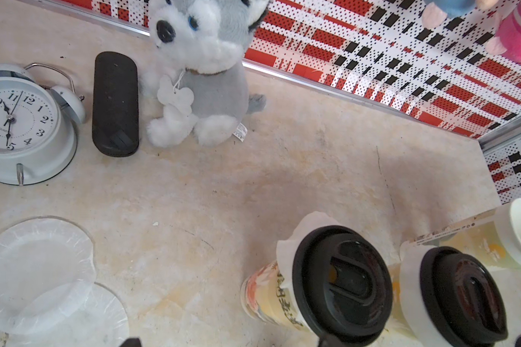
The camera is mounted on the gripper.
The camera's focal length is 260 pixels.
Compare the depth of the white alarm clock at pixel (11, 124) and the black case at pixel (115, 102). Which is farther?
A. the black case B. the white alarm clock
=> A
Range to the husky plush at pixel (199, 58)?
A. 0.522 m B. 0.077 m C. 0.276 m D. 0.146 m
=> C
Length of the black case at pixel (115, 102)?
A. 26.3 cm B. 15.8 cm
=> B
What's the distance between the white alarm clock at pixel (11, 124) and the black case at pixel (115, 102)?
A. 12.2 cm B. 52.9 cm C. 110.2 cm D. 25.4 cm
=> A
